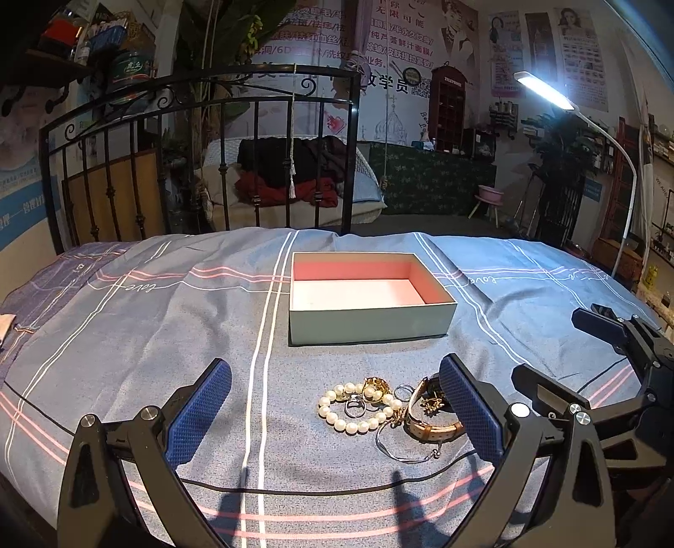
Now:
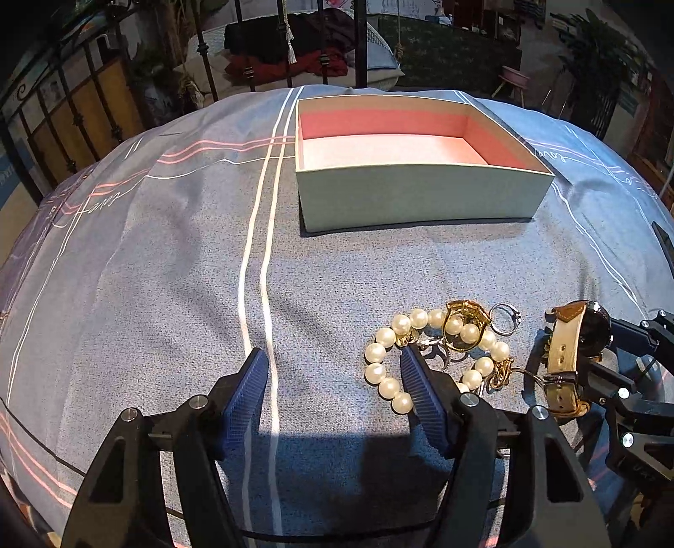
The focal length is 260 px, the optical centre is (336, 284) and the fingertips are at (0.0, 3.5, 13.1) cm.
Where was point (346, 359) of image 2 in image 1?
[307, 404]
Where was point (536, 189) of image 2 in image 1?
[443, 315]
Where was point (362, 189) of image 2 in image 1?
[325, 323]
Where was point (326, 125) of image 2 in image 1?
[311, 272]
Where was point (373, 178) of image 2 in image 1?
[335, 316]
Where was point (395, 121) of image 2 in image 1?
[360, 270]
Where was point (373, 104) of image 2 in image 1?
[345, 258]
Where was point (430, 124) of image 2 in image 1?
[384, 271]
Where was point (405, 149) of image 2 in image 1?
[363, 293]
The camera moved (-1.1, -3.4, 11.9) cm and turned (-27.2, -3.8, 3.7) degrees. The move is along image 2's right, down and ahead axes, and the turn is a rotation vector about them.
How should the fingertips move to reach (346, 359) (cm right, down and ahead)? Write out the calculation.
In image 1: (307, 404)
Lens distortion: too large to triangulate
Depth ≈ 11.5 cm
Right of the camera = (x − centre x) × depth ÷ focal length = (346 − 336) × 11.5 ÷ 260 = 0.4 cm
Down from the camera = (y − centre y) × depth ÷ focal length = (359 − 284) × 11.5 ÷ 260 = 3.3 cm
From the fingertips = (right, down, depth) − fingertips = (0.4, 3.3, 11.5) − (0.0, 3.5, 13.1) = (0.4, -0.2, -1.6) cm
Is that point where the fingertips would close? yes
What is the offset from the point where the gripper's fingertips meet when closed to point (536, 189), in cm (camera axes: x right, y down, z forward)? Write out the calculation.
In image 1: (443, 315)
Lens distortion: too large to triangulate
Depth ≈ 14.8 cm
Right of the camera ≈ 15.6 cm
Down from the camera ≈ -7.5 cm
From the fingertips = (right, down, depth) − fingertips = (15.6, -7.5, 14.8) − (0.0, 3.5, 13.1) = (15.6, -11.0, 1.7) cm
Is that point where the fingertips would close? no
